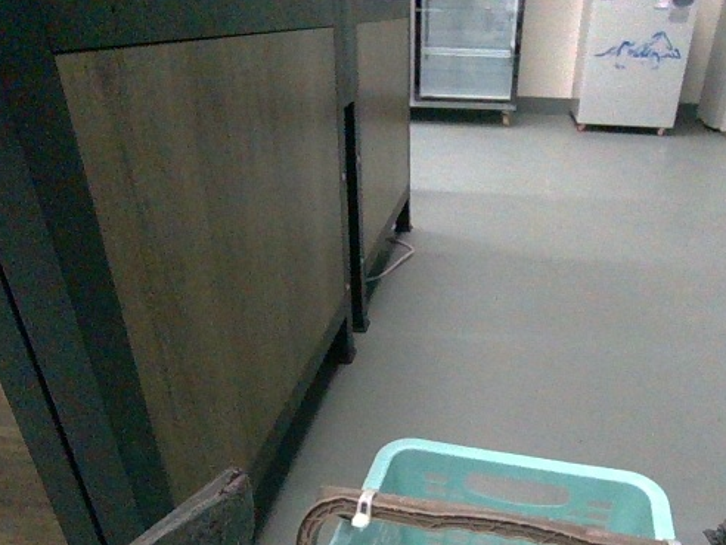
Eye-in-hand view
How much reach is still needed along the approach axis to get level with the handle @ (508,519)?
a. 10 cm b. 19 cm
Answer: b
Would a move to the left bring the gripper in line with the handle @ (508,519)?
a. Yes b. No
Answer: b
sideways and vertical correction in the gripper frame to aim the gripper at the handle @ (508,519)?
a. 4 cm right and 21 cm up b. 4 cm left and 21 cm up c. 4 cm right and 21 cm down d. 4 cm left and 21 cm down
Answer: c
